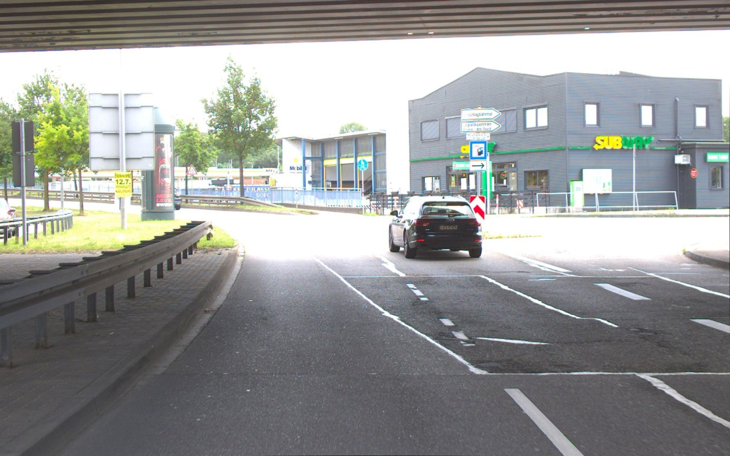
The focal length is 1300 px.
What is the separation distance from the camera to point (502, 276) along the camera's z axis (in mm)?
24153

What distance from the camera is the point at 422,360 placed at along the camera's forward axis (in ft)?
41.6

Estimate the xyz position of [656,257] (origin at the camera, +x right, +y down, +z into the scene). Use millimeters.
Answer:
(6870, 788, 30447)

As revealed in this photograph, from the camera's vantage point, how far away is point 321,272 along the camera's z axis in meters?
25.3

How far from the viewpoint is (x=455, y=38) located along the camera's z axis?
2984cm

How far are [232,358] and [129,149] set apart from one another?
129ft

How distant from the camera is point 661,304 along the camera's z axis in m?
19.1

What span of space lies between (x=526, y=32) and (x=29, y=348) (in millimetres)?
19136

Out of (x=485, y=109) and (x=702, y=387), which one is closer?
(x=702, y=387)

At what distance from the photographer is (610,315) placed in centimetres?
1727

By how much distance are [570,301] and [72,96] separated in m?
63.3

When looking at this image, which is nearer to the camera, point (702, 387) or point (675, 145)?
point (702, 387)

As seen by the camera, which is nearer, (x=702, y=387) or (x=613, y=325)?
(x=702, y=387)

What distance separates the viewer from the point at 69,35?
28529 millimetres

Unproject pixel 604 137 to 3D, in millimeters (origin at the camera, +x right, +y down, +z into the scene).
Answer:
(12797, -4514, 68900)

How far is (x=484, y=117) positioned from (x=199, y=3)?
18.0 m

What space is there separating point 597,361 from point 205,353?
389 cm

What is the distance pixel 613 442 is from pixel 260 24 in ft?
64.3

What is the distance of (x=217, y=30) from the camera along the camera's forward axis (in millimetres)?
28021

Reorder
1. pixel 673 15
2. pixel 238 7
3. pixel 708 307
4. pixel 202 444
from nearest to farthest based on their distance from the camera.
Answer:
pixel 202 444, pixel 708 307, pixel 238 7, pixel 673 15

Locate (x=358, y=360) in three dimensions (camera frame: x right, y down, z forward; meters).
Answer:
(-0.04, 1.32, 12.62)

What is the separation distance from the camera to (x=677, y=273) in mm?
25095

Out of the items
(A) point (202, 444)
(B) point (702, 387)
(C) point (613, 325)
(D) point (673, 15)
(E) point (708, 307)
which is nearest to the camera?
(A) point (202, 444)
